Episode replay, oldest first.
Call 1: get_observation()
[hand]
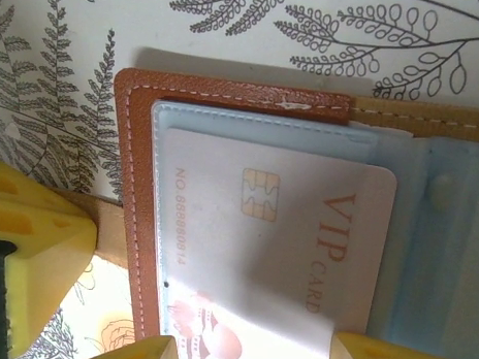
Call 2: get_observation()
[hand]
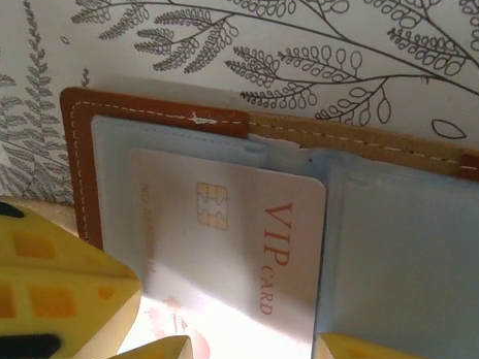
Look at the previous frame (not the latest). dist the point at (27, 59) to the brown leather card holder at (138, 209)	5.8 cm
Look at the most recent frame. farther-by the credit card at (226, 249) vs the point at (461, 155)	2.5 cm
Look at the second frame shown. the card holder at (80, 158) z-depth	11.7 cm
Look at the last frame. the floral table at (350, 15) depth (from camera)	7.9 cm
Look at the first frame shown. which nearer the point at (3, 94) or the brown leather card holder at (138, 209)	The brown leather card holder at (138, 209)
